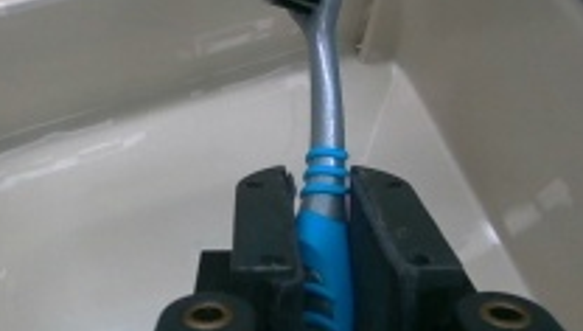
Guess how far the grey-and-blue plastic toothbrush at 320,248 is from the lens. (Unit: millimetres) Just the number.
90

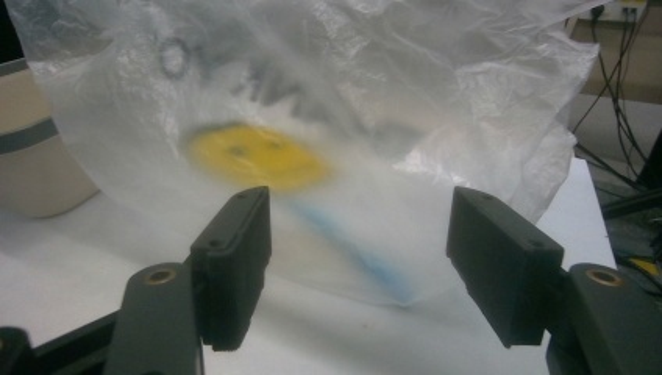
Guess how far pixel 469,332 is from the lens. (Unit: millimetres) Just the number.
219

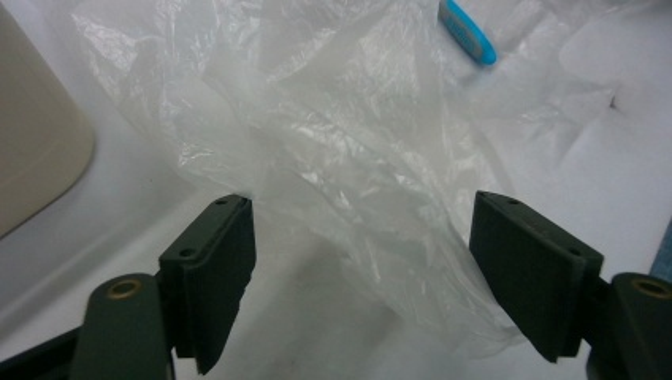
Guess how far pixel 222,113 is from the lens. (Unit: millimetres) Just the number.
153

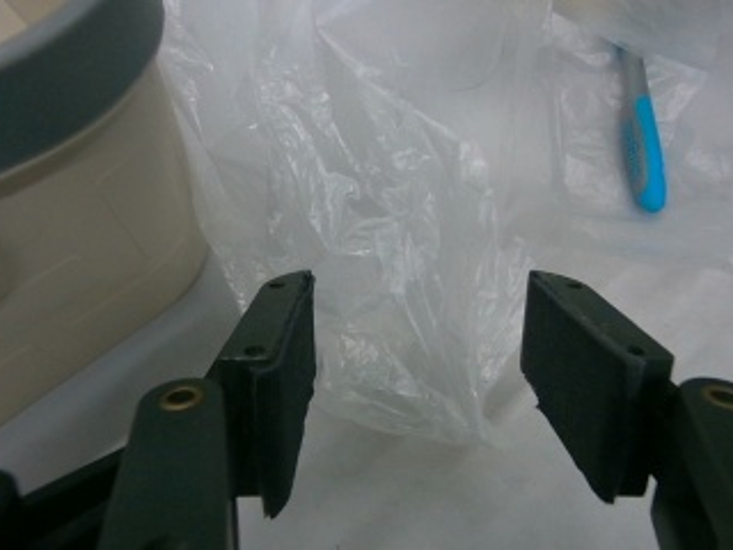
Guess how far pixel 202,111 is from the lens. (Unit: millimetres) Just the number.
184

